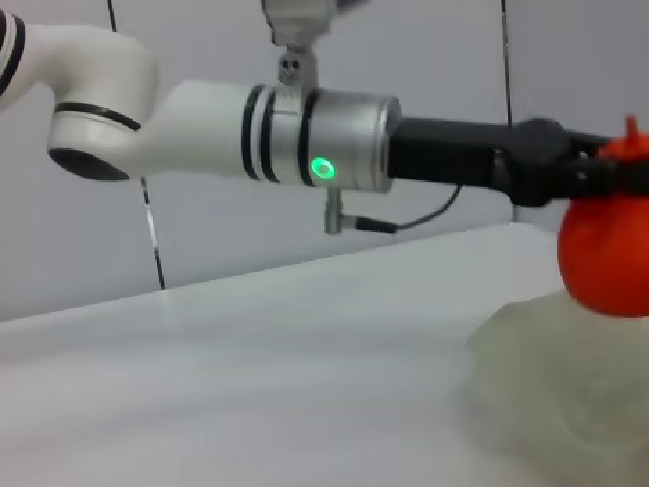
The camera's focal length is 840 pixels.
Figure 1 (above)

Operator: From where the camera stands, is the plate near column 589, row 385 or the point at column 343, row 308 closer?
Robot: plate near column 589, row 385
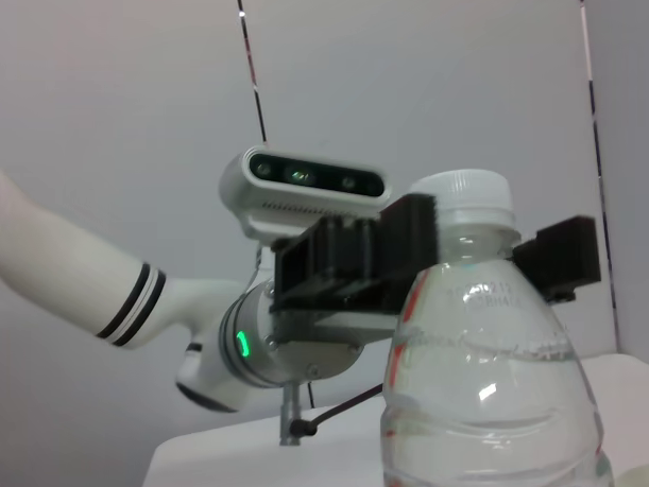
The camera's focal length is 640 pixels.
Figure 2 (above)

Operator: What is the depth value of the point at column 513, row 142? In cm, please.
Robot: 79.5
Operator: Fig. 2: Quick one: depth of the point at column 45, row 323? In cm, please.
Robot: 77.5
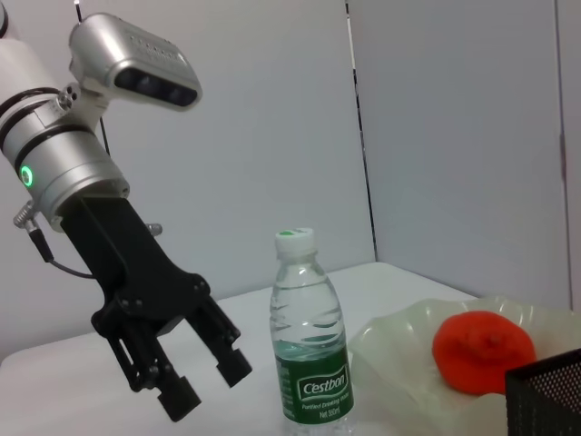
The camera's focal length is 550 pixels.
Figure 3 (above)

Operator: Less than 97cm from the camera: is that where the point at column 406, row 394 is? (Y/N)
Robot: Y
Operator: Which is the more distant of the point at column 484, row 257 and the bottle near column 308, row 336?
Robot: point at column 484, row 257
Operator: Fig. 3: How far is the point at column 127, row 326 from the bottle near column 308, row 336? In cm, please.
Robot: 14.6
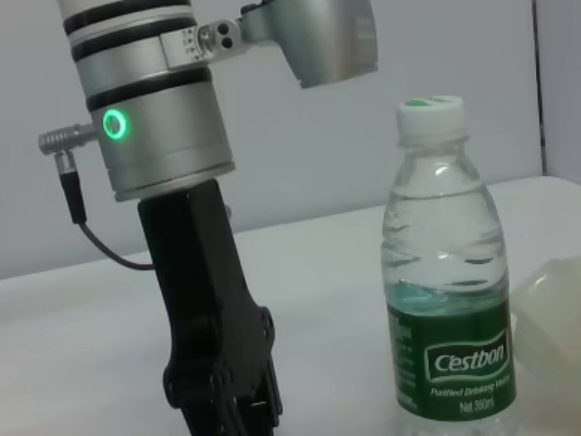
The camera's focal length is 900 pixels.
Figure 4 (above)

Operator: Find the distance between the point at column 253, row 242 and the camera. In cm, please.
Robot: 84.9
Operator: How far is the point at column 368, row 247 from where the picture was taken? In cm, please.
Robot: 79.4
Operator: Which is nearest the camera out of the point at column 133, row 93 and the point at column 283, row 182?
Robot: point at column 133, row 93
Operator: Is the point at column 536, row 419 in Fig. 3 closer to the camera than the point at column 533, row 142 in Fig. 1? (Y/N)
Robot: Y
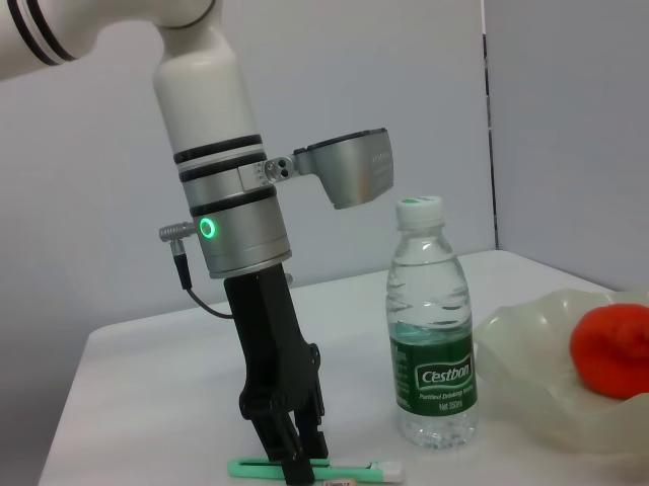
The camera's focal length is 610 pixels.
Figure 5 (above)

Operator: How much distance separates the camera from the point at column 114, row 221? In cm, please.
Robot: 81.7
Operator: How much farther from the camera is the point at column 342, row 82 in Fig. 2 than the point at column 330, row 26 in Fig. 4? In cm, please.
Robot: 39.7
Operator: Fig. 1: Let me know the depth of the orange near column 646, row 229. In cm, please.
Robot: 41.3
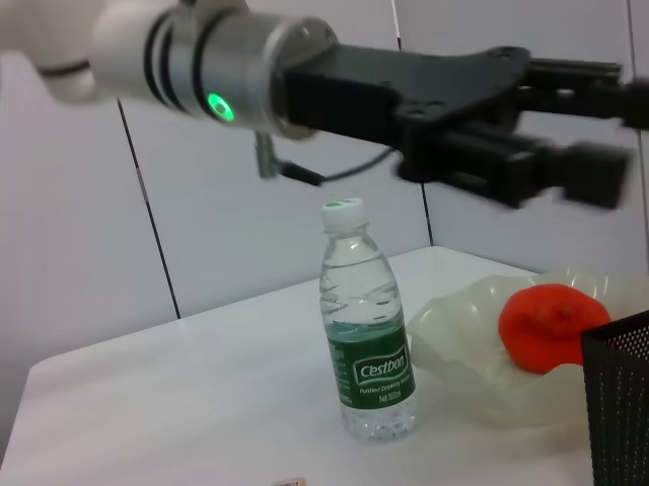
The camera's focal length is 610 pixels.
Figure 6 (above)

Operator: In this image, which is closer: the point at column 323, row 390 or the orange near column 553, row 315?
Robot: orange near column 553, row 315
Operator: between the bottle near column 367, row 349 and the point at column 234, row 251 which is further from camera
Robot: point at column 234, row 251
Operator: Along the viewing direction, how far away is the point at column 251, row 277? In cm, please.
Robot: 90.3
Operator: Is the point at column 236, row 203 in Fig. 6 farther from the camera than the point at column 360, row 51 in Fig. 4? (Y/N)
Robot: Y
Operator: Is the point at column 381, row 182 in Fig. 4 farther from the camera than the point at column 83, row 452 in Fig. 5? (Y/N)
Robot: Y
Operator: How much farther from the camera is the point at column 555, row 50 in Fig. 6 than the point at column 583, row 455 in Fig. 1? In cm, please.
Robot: 21.6
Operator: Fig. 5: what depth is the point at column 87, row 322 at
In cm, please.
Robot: 83.3
